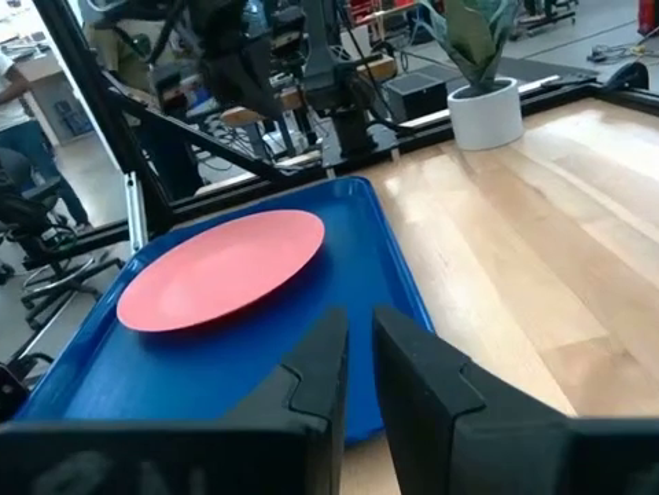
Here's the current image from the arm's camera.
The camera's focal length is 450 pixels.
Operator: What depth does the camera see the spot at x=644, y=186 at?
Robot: 425 mm
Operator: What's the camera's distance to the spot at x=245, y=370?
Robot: 367 mm
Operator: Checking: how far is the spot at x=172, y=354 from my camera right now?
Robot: 424 mm
